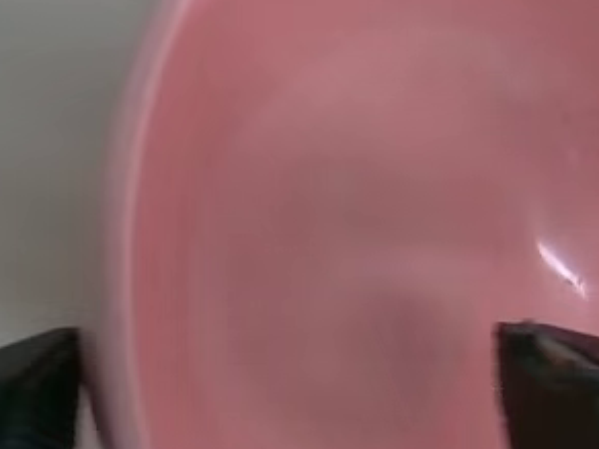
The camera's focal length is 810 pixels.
Is the point at (25, 349) at a shallower depth than the pink bowl seen at (474, 267)?
(A) Yes
(B) No
(A)
Tell me the distance from the viewpoint to the point at (277, 327).
(A) 0.253 meters
(B) 0.124 meters
(C) 0.518 meters
(B)
How far into the scene is the point at (556, 222), counting from the camera?
(A) 0.269 meters
(B) 0.153 meters
(C) 0.087 meters
(D) 0.050 meters
(B)
dist the pink bowl seen at (474, 267) to the point at (277, 327)?
(A) 0.075 meters
(B) 0.228 meters
(C) 0.043 meters
(D) 0.130 meters
(C)
